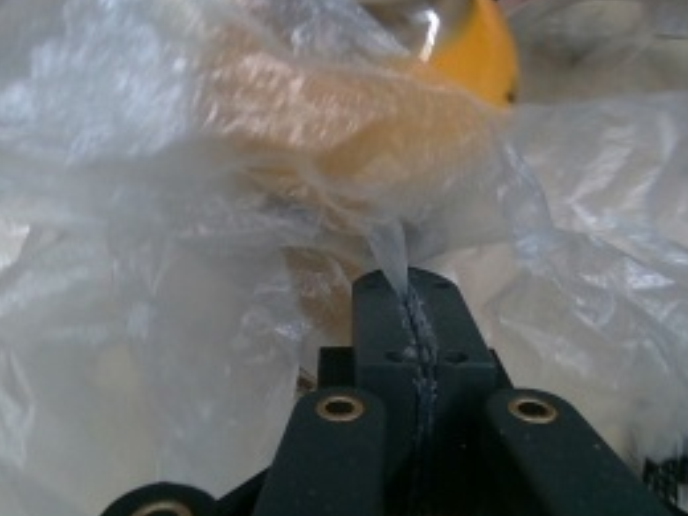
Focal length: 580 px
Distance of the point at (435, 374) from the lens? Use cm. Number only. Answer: 7.8
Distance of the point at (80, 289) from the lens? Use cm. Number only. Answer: 20.6
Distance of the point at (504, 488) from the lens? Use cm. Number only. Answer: 6.5
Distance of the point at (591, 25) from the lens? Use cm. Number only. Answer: 28.8
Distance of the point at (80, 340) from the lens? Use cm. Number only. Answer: 20.1
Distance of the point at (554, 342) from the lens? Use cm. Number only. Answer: 19.5
